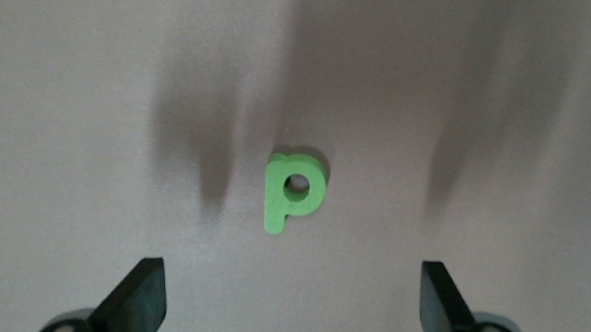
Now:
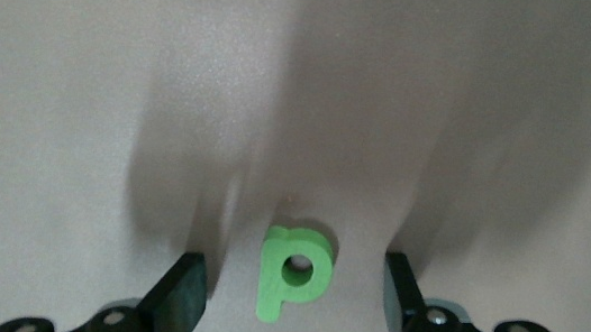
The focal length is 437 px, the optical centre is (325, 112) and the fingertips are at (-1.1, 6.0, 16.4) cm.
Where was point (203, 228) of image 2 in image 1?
[216, 156]
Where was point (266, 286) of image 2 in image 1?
[271, 203]
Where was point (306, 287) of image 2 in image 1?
[304, 202]
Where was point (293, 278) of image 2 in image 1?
[293, 196]
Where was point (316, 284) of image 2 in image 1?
[313, 198]
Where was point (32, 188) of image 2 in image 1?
[66, 133]
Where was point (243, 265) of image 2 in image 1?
[251, 188]
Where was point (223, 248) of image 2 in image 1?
[233, 174]
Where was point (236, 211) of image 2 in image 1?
[243, 142]
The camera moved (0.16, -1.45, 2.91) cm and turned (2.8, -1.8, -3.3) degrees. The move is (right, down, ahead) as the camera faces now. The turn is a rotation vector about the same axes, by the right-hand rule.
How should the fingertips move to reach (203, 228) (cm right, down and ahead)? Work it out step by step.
Same point in image 1: (216, 156)
Lens distortion: small
With the camera's turn undone = (216, 156) rotated by (-2.8, 1.8, 3.3) degrees = (227, 171)
Disparity in y = 171 - 228 = -57 px
Pixels from centre = 171 - 112 = 59 px
Depth = (focal length × move down - pixels from centre × move ahead) / disparity = (437 × (-1.45) - 59 × 2.91) / (-57) = (-633.65 - 171.69) / (-57) = -805.34 / (-57) = 14.1 cm
Right of the camera = (x - centre x) × depth / focal length = (203 - 325) × 14.1 / 437 = -3.9 cm
Down from the camera = (y - centre y) × depth / focal length = (228 - 112) × 14.1 / 437 = 3.7 cm
From the fingertips = (right, down, depth) - fingertips = (-3.9, 3.7, 14.1) - (-1.1, 6.0, 16.4) = (-2.8, -2.3, -2.3) cm
Between the fingers? no
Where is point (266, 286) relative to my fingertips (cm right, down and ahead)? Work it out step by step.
Same point in image 1: (271, 203)
Lens distortion: small
With the camera's turn undone = (271, 203) rotated by (-2.8, 1.8, 3.3) degrees = (279, 222)
Disparity in y = 222 - 286 = -64 px
Pixels from centre = 222 - 112 = 110 px
Depth = (focal length × move down - pixels from centre × move ahead) / disparity = (437 × (-1.45) - 110 × 2.91) / (-64) = (-633.65 - 320.1) / (-64) = -953.75 / (-64) = 14.9 cm
Right of the camera = (x - centre x) × depth / focal length = (266 - 325) × 14.9 / 437 = -2.0 cm
Down from the camera = (y - centre y) × depth / focal length = (286 - 112) × 14.9 / 437 = 5.9 cm
From the fingertips = (right, down, depth) - fingertips = (-2.0, 5.9, 14.9) - (-1.1, 6.0, 16.4) = (-0.9, -0.1, -1.5) cm
Between the fingers? yes
